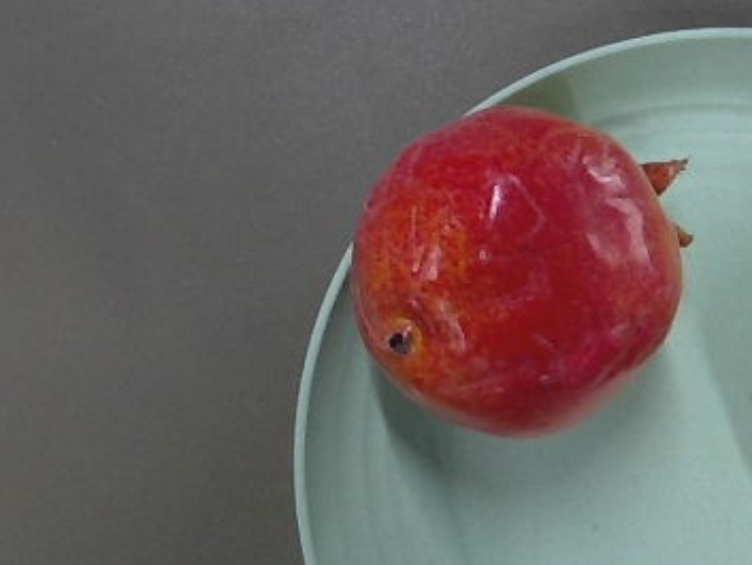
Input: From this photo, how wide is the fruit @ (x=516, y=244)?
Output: 75 mm
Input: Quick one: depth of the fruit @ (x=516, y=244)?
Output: 213 mm
